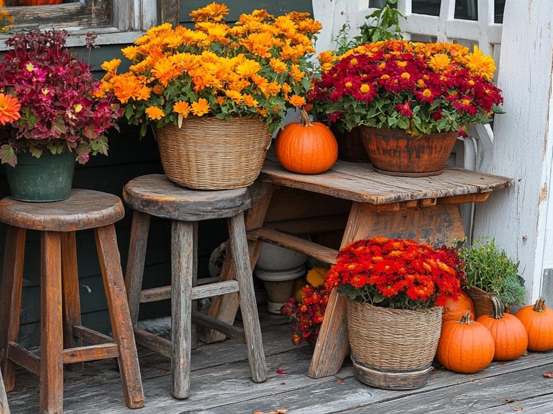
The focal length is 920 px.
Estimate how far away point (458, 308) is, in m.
3.426
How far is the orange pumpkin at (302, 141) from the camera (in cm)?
329.9
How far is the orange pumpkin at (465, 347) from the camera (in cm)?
326.2
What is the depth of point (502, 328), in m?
3.359
